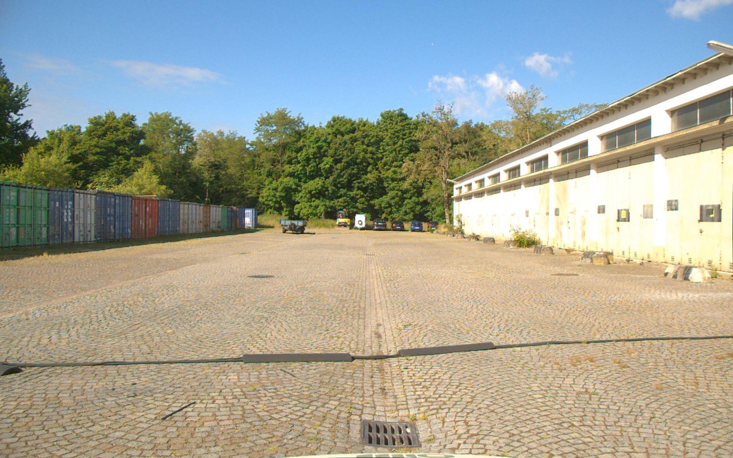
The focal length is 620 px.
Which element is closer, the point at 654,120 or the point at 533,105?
the point at 654,120

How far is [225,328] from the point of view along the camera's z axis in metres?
8.52

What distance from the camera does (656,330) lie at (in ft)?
27.2

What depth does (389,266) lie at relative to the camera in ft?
67.2

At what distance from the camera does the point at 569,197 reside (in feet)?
98.8

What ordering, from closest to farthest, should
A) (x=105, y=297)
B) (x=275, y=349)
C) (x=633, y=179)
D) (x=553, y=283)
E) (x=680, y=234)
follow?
(x=275, y=349) < (x=105, y=297) < (x=553, y=283) < (x=680, y=234) < (x=633, y=179)

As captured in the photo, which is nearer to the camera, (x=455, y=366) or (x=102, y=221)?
(x=455, y=366)

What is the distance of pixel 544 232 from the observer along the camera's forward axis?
3415 cm

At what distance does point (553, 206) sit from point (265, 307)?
24.7m

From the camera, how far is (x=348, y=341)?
794 cm

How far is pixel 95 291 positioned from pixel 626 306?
10.7 m

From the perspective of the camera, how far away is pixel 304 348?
7.47 metres

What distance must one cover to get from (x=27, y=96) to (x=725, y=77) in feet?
182

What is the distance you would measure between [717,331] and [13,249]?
2453 centimetres

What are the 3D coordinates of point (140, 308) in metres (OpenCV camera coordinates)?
(-3.91, 1.34, 10.39)

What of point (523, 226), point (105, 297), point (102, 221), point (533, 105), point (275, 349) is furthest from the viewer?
point (533, 105)

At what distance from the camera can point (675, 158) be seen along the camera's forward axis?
65.0 ft

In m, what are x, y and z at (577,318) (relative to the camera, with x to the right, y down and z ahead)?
(3.13, 1.35, 9.40)

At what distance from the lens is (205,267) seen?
20045 millimetres

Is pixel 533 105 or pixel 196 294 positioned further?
pixel 533 105

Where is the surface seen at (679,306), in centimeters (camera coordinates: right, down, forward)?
(511, 129, 1026)

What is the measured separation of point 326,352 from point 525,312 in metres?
4.13

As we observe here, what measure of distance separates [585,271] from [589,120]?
38.5 feet
